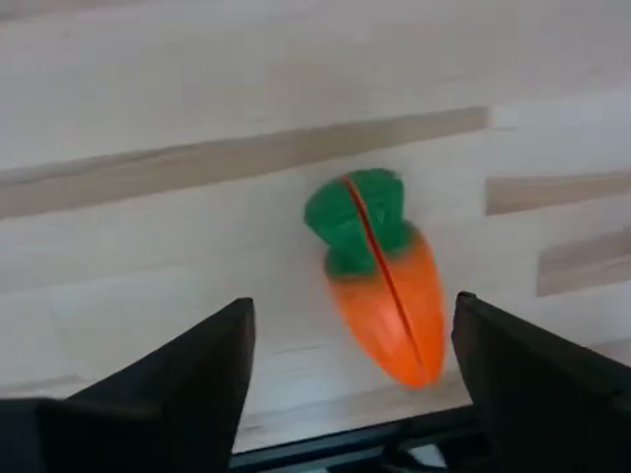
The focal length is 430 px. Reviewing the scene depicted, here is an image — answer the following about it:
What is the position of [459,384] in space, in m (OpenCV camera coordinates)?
(0.070, 0.072, 0.205)

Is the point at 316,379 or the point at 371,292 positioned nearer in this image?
the point at 371,292

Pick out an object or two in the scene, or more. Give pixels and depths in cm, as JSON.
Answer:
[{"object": "carrot", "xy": [380, 279], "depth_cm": 13.8}]

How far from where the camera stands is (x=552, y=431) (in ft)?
0.221

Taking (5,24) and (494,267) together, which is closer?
(5,24)

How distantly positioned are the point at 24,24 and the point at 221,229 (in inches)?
3.44

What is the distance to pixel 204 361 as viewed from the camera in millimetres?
70

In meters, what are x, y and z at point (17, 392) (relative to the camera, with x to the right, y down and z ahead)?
(-0.122, 0.064, 0.171)

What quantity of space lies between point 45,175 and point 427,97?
0.136m

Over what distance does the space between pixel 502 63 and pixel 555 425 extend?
13.0cm

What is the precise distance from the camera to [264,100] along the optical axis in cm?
14.6

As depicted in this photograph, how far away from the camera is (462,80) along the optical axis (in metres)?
0.154

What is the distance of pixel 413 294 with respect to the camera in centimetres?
13.8

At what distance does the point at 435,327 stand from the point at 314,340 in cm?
5.9

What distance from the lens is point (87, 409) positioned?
0.136 ft

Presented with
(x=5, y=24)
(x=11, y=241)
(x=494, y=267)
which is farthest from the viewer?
(x=494, y=267)

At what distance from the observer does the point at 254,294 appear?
172 millimetres

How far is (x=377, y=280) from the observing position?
13.8 centimetres
